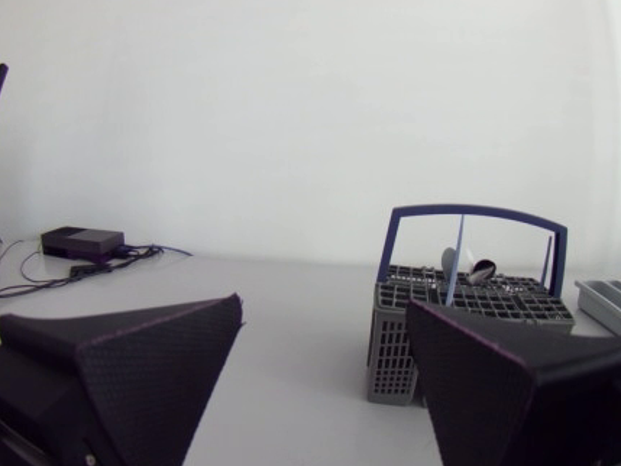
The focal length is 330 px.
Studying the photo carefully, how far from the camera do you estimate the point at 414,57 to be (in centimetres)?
70.1

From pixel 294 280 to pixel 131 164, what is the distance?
0.546 metres

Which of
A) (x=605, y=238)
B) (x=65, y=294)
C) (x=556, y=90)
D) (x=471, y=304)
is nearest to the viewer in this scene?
(x=471, y=304)

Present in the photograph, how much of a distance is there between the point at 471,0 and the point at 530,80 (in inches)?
11.00

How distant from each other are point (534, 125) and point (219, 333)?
0.951 meters

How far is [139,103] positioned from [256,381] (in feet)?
2.507

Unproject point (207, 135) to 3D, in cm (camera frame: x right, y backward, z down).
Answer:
(-26.0, -76.7, -23.9)

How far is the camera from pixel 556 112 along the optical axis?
27.54 inches

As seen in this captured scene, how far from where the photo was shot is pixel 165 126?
76.5 cm

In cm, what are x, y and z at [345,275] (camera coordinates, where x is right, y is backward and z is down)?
(7.8, -73.5, 9.7)

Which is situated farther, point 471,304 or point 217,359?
point 471,304

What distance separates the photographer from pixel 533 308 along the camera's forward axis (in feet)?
0.937

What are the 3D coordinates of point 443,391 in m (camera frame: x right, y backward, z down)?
(0.030, -0.067, 0.038)

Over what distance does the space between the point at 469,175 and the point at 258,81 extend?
1.906ft

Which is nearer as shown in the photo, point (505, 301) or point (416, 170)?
point (505, 301)

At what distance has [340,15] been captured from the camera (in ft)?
2.252

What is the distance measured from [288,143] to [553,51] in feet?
2.724

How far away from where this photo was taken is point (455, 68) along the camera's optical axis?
699 millimetres

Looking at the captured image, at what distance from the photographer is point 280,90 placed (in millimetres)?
737

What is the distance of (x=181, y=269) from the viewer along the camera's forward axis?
0.710m

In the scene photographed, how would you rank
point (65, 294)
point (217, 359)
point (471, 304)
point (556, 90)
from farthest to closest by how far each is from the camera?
point (556, 90), point (65, 294), point (471, 304), point (217, 359)

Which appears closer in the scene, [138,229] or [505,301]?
[505,301]

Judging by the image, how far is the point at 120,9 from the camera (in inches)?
27.17
